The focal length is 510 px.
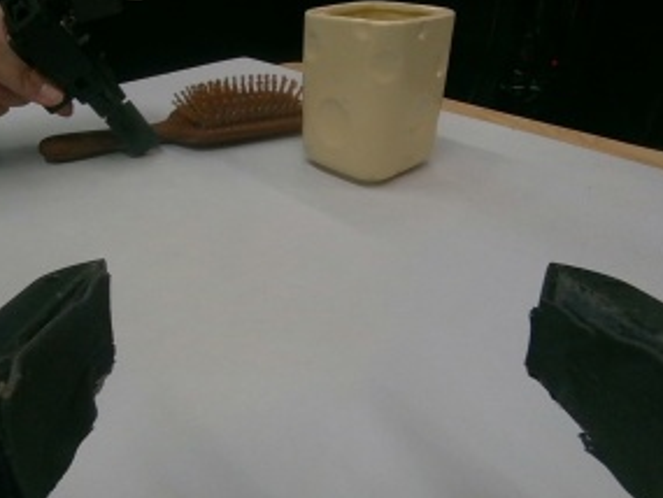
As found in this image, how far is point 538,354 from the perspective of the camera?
0.10 metres

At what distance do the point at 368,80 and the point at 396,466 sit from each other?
234 millimetres

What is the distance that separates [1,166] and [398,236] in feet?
1.06

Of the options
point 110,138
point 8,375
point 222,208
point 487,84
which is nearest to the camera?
point 8,375

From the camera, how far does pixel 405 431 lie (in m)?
0.20

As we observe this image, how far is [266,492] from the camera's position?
0.555 feet

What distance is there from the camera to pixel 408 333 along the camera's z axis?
0.793 feet

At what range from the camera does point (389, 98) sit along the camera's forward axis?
0.33 m

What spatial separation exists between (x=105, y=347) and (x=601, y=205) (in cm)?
35.2

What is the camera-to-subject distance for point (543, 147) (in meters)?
0.44

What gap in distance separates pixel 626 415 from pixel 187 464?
0.15 m

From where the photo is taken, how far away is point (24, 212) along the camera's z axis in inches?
12.63

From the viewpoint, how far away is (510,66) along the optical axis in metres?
1.82

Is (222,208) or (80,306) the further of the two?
(222,208)

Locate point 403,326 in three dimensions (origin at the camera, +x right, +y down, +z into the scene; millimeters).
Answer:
(34, 37, 246)

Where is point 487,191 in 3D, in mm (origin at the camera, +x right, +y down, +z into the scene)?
(107, -40, 370)

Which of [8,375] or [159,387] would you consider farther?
[159,387]

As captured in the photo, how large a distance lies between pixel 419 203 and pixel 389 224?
37 millimetres

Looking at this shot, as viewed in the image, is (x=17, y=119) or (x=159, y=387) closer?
(x=159, y=387)

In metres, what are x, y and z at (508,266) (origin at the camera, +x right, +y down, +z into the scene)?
(0.096, 0.010, 0.293)

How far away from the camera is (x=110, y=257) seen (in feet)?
0.93

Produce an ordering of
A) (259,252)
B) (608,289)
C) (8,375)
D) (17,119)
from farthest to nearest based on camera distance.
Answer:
(17,119) > (259,252) > (608,289) > (8,375)

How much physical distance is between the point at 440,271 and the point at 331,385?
4.12 inches
